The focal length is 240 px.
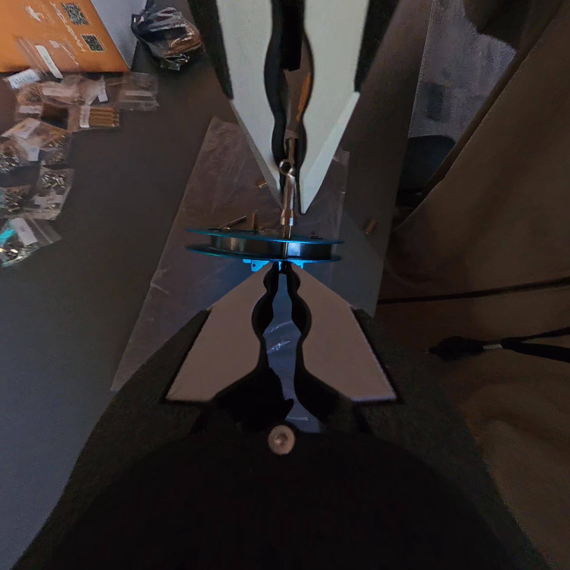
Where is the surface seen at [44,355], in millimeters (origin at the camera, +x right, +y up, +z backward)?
(-222, -65, -221)

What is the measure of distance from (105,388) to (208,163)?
9.90 inches

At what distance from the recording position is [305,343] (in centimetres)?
8.0

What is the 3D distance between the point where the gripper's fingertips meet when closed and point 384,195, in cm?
18.3

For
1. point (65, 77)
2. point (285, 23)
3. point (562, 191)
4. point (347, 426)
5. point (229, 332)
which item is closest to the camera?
point (347, 426)

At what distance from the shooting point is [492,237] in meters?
0.239

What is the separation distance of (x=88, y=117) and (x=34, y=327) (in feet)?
0.809

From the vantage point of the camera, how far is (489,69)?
1.337 metres

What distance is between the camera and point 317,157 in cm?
12.3

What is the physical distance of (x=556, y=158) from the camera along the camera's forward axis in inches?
7.51

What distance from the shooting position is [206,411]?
6.1cm

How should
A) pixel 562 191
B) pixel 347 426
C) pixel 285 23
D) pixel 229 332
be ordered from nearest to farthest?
pixel 347 426, pixel 229 332, pixel 285 23, pixel 562 191

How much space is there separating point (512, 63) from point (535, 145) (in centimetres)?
9.4

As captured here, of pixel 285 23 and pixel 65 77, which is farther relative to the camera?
pixel 65 77

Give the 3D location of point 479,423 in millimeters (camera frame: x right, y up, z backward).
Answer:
(197, -140, -242)

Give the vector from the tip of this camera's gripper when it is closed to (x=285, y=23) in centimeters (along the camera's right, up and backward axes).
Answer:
(0.0, 11.3, 3.6)

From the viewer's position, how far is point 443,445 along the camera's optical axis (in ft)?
0.178

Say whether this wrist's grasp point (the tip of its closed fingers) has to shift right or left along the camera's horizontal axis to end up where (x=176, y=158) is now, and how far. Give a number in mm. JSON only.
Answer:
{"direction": "left", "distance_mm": 126}

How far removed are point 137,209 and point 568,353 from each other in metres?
0.401

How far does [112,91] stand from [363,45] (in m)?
0.349

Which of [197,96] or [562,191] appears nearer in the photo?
[562,191]

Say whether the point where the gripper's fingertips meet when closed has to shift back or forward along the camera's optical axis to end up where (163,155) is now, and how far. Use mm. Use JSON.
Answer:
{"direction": "forward", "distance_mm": 125}

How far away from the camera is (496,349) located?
9.09 inches

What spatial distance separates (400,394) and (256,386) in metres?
0.040

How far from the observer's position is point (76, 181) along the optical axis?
267 millimetres

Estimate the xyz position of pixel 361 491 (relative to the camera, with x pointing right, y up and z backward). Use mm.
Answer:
(14, -38, -44)

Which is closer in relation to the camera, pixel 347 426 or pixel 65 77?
pixel 347 426
